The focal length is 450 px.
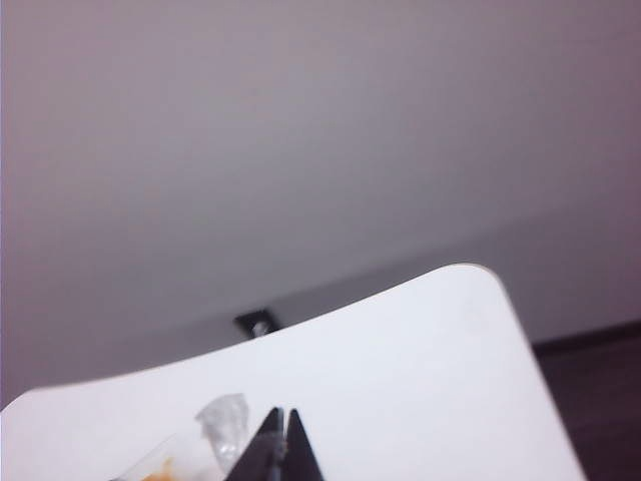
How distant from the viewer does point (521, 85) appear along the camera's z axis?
2.254 feet

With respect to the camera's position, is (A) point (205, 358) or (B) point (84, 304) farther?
(B) point (84, 304)

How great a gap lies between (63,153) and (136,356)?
0.594 meters

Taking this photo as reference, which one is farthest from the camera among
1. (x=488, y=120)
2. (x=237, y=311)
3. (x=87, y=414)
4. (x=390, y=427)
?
(x=237, y=311)

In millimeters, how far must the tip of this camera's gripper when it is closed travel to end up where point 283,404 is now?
399

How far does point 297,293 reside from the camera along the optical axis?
101.4 centimetres

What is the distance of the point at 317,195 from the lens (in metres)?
0.842

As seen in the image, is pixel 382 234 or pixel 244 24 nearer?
pixel 244 24

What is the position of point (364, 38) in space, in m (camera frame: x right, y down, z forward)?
(0.054, -0.289, 0.658)

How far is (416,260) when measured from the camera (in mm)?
937

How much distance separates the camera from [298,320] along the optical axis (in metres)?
1.071

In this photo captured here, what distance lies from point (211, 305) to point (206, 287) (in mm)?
58

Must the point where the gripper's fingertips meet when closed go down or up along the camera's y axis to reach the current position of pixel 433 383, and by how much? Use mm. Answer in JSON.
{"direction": "down", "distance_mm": 96}

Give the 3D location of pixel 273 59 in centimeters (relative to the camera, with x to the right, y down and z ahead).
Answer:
(-7.8, -26.9, 68.5)

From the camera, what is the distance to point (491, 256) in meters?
0.920

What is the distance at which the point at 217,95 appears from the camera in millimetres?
726

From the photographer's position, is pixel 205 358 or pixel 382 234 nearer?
pixel 205 358

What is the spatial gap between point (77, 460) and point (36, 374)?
0.898m

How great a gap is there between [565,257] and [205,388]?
0.738 metres

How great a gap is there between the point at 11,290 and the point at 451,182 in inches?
38.95

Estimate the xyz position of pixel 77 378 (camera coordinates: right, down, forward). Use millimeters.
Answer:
(-687, 385, 1265)

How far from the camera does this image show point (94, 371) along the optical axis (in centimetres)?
123.9

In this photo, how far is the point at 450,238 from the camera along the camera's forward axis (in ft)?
2.935

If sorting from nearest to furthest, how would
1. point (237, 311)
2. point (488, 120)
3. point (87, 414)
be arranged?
point (87, 414)
point (488, 120)
point (237, 311)

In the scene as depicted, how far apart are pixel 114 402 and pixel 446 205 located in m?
0.617

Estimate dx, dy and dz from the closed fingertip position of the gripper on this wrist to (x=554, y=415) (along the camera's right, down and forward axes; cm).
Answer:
(18.6, 10.0, 25.9)

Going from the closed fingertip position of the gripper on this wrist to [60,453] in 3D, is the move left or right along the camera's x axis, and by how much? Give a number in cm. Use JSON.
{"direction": "left", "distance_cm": 30.8}
